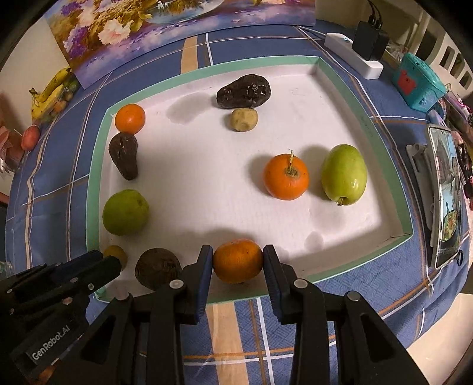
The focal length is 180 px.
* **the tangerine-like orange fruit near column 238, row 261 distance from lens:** 10.8 centimeters.
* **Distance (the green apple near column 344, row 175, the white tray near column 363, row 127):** 8.3 centimeters.
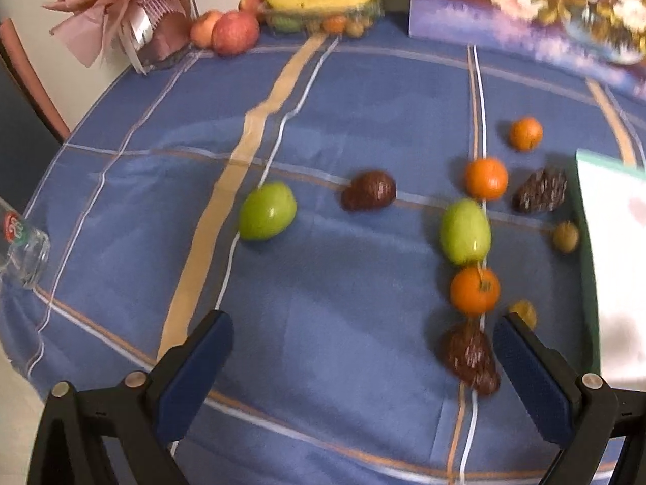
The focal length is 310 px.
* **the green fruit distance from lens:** 22.7 centimeters.
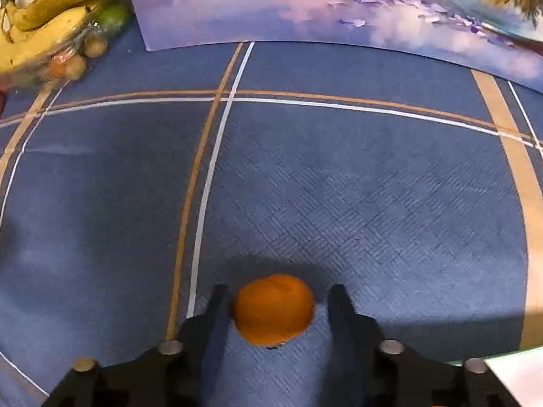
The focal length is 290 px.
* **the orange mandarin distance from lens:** 10.9 centimeters.
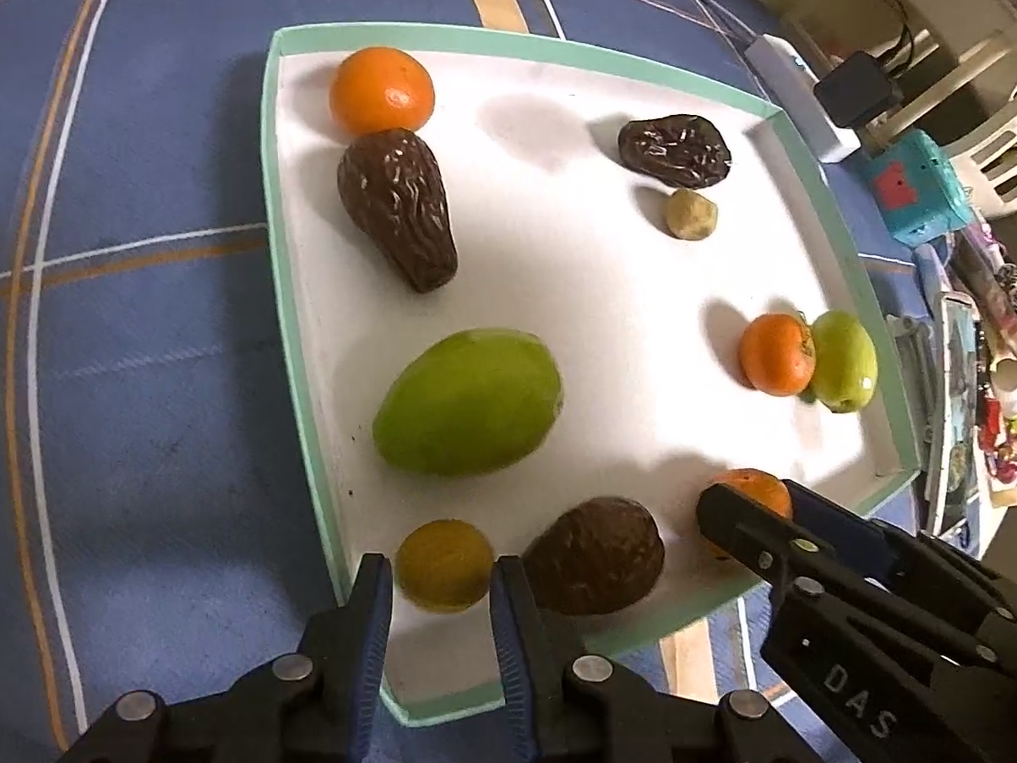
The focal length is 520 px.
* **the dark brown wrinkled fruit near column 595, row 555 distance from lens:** 13.4 centimeters.
